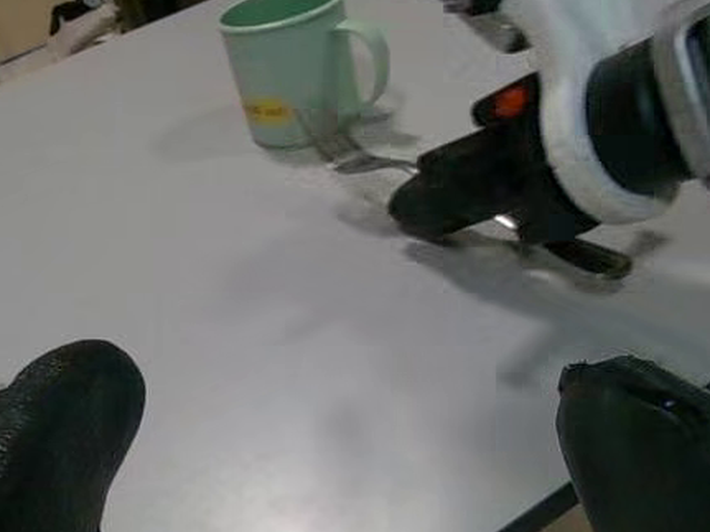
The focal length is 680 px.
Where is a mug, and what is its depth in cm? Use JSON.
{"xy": [287, 35], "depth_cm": 36.3}
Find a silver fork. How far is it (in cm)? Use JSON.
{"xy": [616, 262], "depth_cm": 28.0}
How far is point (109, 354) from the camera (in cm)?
9.5
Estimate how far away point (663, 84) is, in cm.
18.0
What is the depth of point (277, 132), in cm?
40.4
